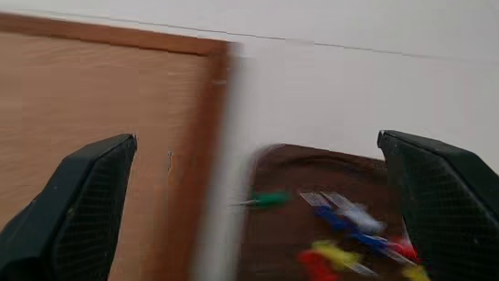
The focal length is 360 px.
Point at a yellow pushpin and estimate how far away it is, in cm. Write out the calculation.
Position in the image: (343, 260)
Edge pixels: (312, 246), (377, 275)
Span in pixels = sqrt((377 - 312)^2 + (275 - 246)^2) = 71 px
Physical span ≈ 2.6 cm
Depth = focal length * physical span / span in pixels = 360 * 2.6 / 71 = 13.2 cm
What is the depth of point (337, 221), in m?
0.149
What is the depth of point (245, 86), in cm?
21.4
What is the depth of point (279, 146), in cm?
17.3
